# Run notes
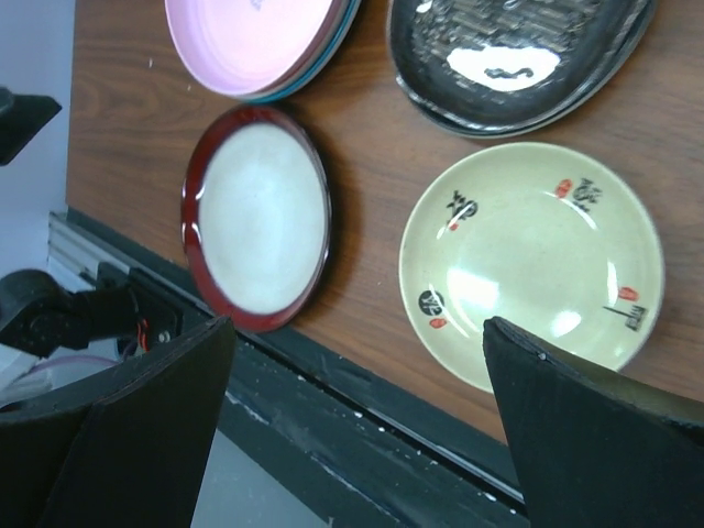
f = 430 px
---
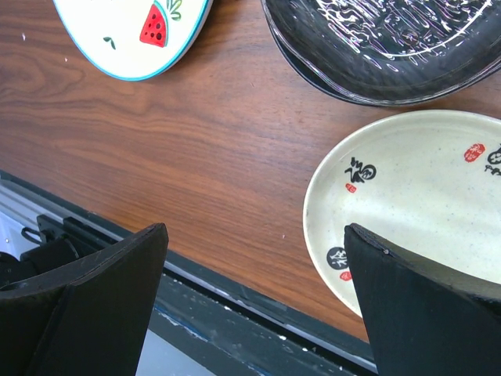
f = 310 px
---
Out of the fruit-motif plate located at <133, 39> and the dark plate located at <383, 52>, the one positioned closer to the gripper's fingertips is the dark plate.
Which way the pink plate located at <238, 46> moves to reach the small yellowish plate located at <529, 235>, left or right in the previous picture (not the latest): right.
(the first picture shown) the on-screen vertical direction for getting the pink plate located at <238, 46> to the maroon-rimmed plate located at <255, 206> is down
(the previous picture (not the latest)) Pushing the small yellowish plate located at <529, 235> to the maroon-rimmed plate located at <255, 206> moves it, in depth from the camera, farther
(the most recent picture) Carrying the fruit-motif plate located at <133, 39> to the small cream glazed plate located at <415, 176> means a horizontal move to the right in the frame.
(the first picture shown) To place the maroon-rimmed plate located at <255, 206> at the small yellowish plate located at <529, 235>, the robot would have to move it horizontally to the right in the image.
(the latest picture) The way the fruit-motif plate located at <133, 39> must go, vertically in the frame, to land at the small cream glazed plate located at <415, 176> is down.
